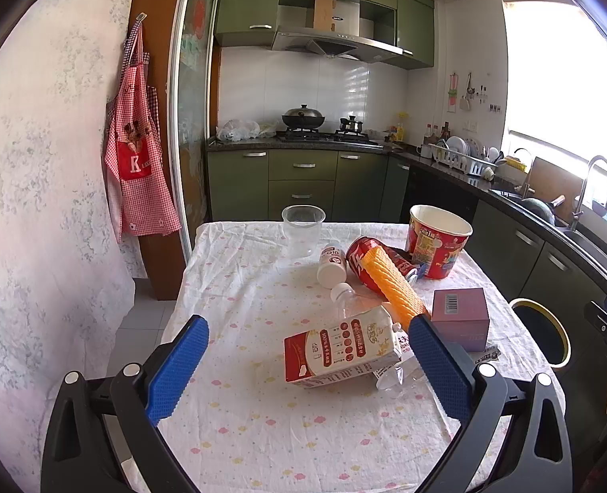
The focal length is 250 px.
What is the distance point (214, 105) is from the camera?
5.288 feet

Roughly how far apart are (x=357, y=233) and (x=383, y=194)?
136.0 cm

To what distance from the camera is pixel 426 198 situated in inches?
50.19

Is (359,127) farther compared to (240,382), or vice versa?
(359,127)

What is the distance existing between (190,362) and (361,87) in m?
2.29

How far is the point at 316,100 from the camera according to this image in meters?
1.78

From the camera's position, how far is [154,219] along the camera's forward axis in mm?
895

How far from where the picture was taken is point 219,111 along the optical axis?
1683 mm

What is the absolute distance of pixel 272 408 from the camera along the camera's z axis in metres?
0.21

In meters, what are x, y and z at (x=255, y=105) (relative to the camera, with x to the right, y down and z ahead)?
(-0.387, -1.135, 1.718)

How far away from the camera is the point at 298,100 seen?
5.782 ft

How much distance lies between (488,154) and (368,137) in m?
0.92

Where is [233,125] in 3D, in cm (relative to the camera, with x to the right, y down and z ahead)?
(-51.8, -89.3, 160.2)

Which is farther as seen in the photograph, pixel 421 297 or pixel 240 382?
pixel 421 297

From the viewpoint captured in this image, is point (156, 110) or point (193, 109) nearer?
point (156, 110)

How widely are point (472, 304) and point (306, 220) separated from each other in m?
0.32

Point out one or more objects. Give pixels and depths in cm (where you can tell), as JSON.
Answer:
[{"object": "clear plastic cup", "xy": [302, 227]}, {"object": "red can", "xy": [362, 253]}, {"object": "red-and-white milk carton", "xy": [340, 356], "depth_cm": 20.9}, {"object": "cloth-covered table", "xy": [267, 427], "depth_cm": 19.2}, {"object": "purple box", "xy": [459, 317], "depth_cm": 23.9}, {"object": "small white bottle", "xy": [331, 263], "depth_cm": 36.7}]

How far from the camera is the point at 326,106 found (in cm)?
182.3
